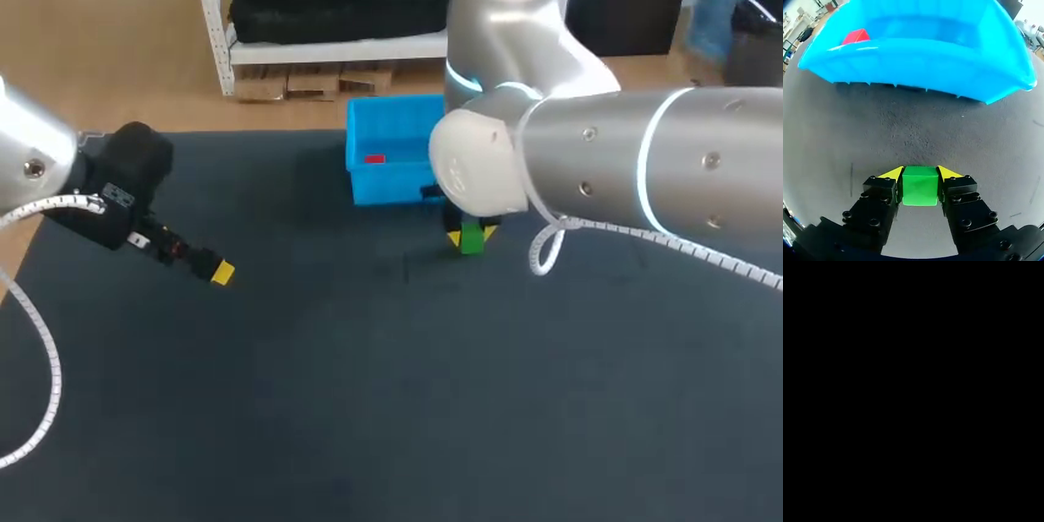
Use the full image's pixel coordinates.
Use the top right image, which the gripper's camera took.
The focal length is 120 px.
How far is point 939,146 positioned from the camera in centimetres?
11.6

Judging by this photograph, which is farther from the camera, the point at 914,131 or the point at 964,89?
the point at 914,131

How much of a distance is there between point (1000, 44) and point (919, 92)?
0.121 m

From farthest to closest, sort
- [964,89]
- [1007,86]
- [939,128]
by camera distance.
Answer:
[939,128] > [964,89] > [1007,86]

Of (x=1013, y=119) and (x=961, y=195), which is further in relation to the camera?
(x=1013, y=119)

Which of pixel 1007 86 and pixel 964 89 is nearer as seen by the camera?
pixel 1007 86

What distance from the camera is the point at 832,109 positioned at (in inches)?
5.24

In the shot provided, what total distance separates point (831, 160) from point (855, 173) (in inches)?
1.86

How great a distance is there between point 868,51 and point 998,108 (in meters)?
0.145

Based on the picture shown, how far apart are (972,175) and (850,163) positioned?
0.147m

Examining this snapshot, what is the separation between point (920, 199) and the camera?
8.1 centimetres

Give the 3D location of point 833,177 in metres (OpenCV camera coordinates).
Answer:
(-0.120, 0.069, 0.129)

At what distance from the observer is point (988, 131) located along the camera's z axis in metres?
0.111

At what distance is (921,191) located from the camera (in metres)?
0.081

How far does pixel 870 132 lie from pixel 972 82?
0.114 metres

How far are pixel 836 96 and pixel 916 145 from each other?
0.131 meters

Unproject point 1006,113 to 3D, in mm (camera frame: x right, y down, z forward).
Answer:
(116, -21, 108)

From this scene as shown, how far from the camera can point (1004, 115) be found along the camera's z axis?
4.28 inches

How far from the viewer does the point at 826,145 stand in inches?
5.25

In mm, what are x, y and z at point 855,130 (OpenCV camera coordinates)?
(-71, 1, 128)

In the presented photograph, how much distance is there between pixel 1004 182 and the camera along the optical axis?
0.342 ft

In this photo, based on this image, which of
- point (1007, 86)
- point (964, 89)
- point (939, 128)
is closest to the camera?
point (1007, 86)

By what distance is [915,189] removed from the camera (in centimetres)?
8.2
